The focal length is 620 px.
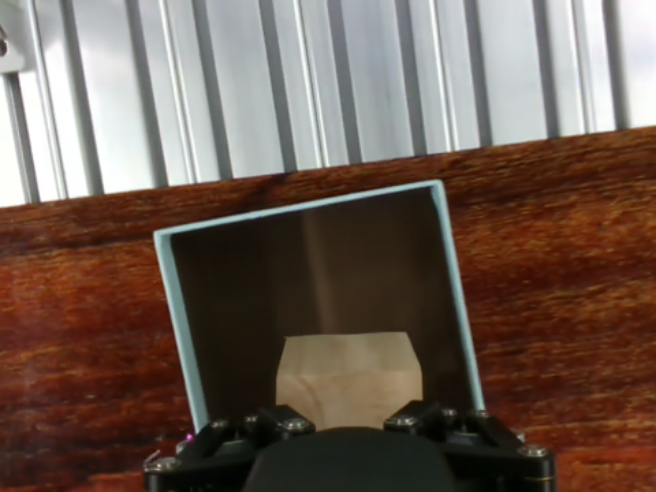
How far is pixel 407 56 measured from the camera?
0.372 meters

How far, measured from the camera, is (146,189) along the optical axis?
0.388 meters

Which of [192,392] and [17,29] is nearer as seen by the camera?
[192,392]

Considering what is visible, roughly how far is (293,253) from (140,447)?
16.0 cm

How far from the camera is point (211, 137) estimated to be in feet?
1.260

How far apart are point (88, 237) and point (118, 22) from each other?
0.433 feet

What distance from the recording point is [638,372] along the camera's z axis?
374 mm

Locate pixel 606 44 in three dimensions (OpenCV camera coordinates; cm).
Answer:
(16.5, -11.9, 36.3)

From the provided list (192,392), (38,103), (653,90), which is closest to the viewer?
(192,392)

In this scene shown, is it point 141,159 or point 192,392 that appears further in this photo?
point 141,159

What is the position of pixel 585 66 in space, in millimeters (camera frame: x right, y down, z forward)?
(153, -107, 364)

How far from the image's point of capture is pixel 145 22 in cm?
38.3

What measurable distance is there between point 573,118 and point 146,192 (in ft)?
0.864

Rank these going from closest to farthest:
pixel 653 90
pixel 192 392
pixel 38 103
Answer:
pixel 192 392 < pixel 653 90 < pixel 38 103

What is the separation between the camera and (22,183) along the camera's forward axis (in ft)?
1.291

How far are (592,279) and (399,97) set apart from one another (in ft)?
0.530

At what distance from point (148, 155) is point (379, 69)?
0.151 meters

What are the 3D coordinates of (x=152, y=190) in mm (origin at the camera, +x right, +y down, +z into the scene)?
(-108, -34, 388)

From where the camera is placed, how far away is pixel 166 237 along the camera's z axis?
1.056 feet

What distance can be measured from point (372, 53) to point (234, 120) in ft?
0.306

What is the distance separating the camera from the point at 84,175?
15.39 inches

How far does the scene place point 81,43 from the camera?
0.386 metres

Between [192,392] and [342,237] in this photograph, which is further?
[342,237]
